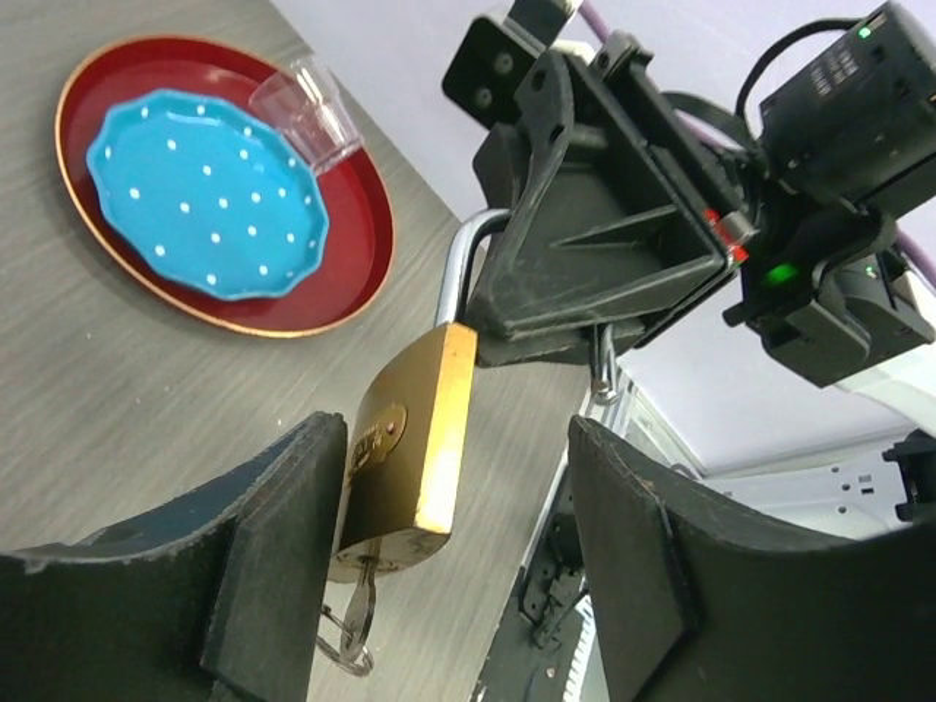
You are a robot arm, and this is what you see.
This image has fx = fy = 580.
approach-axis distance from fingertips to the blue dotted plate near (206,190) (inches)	13.7
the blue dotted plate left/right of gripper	left
